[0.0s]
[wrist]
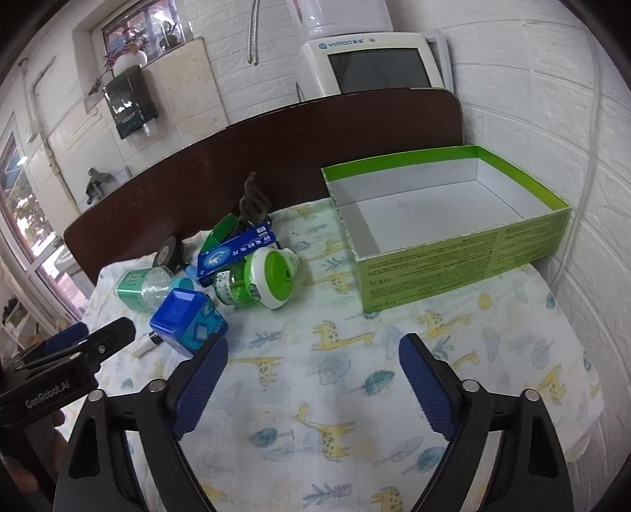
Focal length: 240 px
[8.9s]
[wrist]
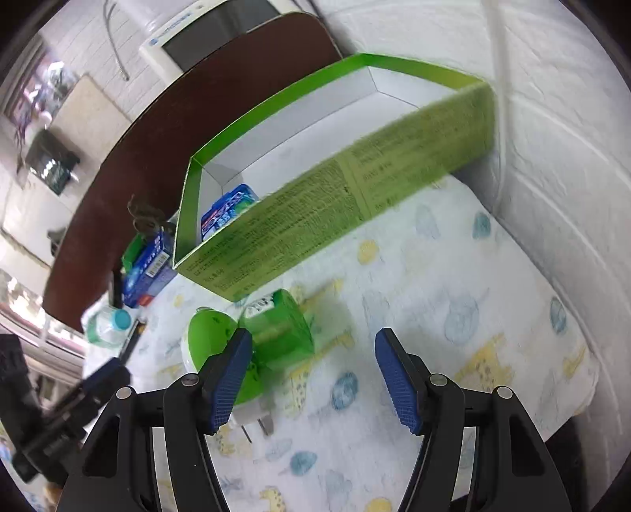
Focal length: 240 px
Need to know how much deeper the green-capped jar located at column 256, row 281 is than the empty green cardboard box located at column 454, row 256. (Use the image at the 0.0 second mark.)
Close to 3.3 cm.
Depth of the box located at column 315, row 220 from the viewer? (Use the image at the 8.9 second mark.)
About 15.8 cm from the camera.
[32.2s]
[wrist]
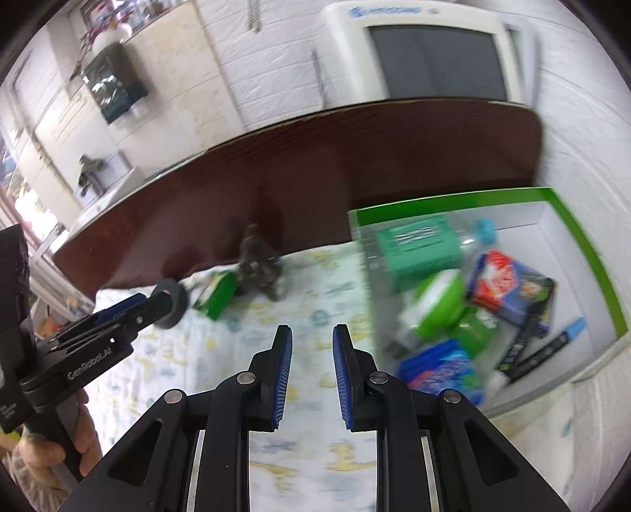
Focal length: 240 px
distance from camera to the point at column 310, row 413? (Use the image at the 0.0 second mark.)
It's roughly 15.8 cm from the lens.
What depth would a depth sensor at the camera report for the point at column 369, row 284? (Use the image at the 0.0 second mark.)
About 18.7 cm from the camera.
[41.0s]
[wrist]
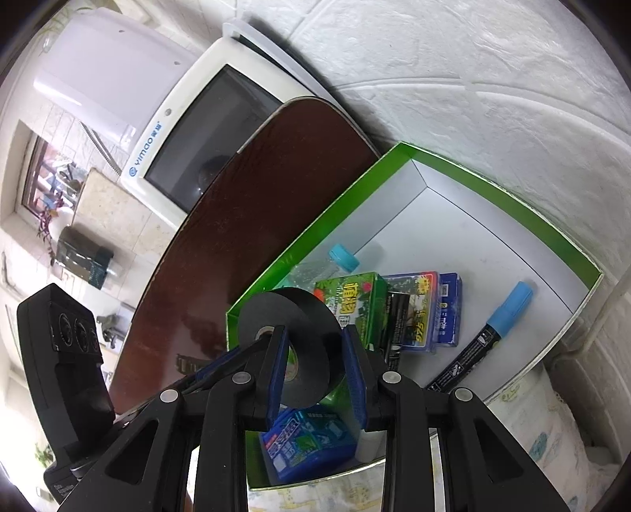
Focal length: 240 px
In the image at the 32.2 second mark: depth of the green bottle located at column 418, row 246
I'd estimate 20.1 cm.
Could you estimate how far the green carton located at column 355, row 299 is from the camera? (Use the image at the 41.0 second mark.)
16.9 cm, roughly.
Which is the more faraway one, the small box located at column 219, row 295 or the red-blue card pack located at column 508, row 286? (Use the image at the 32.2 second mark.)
That's the small box.
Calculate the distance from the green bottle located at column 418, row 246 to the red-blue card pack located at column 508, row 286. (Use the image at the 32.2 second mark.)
Somewhere around 9.9 cm.
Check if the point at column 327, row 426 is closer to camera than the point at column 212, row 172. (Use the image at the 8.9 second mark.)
yes
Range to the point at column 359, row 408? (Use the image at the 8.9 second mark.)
The depth is 11.8 cm.
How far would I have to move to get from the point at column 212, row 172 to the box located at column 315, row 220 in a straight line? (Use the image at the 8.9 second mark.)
About 21.8 cm apart.
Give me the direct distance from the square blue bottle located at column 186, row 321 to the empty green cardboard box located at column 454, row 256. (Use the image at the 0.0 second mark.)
Close to 23.2 cm.
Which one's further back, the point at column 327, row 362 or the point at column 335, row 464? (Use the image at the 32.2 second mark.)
It's the point at column 327, row 362.
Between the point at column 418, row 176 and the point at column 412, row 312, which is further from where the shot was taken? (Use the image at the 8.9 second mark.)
The point at column 418, row 176, it's more distant.
